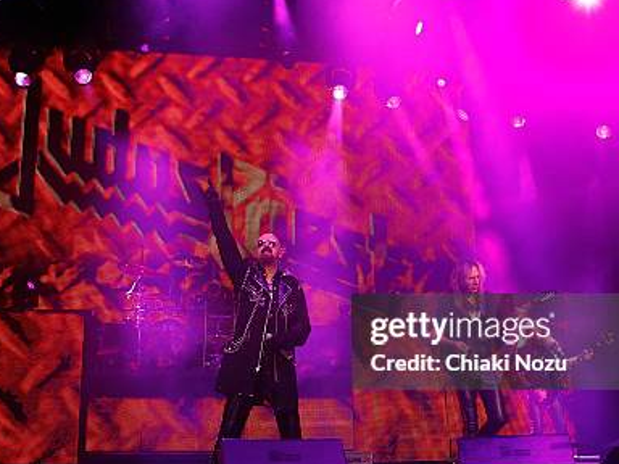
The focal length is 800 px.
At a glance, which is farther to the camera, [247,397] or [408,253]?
[408,253]

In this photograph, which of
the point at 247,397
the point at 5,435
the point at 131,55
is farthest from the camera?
the point at 131,55

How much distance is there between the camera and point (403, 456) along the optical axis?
7768mm

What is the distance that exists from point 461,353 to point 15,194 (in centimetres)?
472

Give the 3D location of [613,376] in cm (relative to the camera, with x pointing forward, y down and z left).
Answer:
(786, 139, -291)

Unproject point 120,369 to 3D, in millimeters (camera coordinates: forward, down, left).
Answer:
(7568, 1321, 1816)

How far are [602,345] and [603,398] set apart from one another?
539mm

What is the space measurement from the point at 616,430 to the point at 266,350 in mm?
4717

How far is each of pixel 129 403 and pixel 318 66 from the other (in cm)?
411

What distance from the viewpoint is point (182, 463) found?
7.12m

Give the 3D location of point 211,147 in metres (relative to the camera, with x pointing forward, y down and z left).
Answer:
(8.49, -0.90, 1.04)

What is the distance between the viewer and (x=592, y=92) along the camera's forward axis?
8343mm

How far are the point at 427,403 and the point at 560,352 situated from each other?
4.46ft

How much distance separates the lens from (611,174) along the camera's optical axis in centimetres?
859

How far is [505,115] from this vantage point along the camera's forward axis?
28.8ft

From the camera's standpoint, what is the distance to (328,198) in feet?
28.2

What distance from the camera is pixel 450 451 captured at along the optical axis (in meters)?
7.82

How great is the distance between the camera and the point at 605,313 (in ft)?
26.4

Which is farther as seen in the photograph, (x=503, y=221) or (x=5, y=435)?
(x=503, y=221)

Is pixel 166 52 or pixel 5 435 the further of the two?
pixel 166 52

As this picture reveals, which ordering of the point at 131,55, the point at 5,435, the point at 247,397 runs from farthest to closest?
the point at 131,55 → the point at 5,435 → the point at 247,397

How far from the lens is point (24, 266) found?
787 cm

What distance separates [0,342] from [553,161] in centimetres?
602
